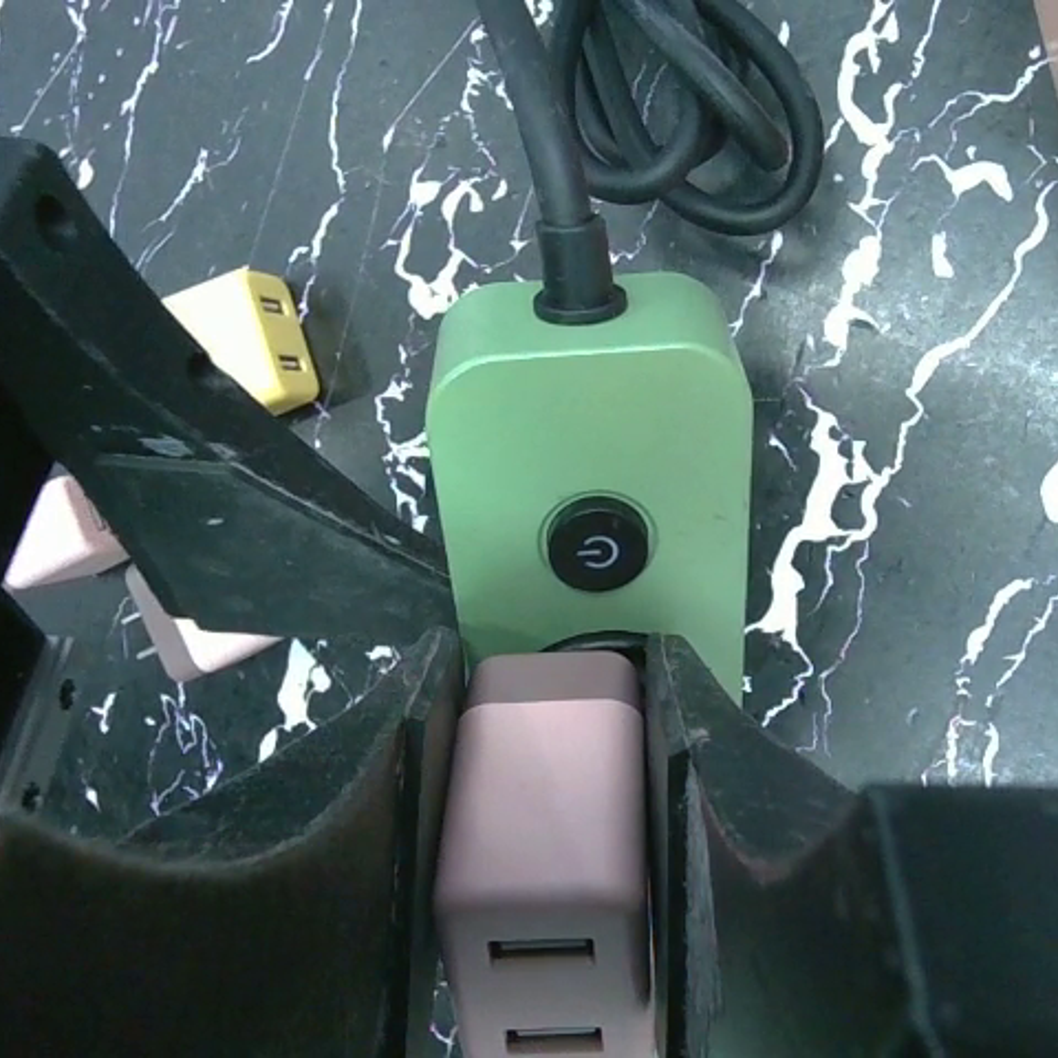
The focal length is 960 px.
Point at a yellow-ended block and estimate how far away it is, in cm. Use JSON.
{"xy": [236, 309], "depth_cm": 27.5}
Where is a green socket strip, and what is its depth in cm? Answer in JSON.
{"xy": [587, 417], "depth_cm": 13.3}
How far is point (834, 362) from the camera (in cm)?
25.4
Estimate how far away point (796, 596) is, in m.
0.27
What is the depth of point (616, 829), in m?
0.11
